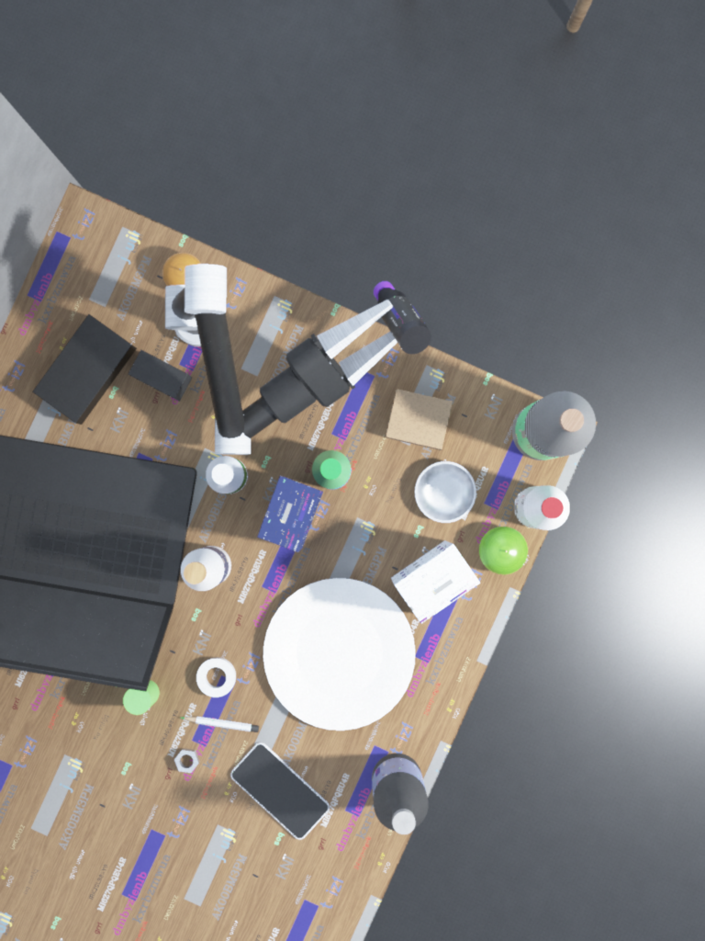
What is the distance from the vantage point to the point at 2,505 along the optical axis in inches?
84.91

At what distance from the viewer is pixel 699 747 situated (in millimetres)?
3052

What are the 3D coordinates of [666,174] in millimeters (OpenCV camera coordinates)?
(680, -640, 3078)

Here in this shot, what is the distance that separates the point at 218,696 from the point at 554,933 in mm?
1278

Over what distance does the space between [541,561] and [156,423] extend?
1165mm

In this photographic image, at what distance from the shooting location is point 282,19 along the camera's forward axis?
3.085 metres

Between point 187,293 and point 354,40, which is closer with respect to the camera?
point 187,293

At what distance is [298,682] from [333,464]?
0.352 meters

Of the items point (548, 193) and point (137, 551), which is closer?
point (137, 551)

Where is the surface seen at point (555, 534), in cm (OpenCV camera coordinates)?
(43.7, 13.7, 306.2)

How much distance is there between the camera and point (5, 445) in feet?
7.082

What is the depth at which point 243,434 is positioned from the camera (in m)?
2.065

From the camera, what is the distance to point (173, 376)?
6.923ft

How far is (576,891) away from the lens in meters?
3.045

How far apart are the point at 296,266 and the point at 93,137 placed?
0.521 metres

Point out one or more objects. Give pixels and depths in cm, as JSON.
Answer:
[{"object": "box", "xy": [290, 514], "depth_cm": 199.8}]

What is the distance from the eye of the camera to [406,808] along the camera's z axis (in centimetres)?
188.4

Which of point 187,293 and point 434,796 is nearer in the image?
point 187,293
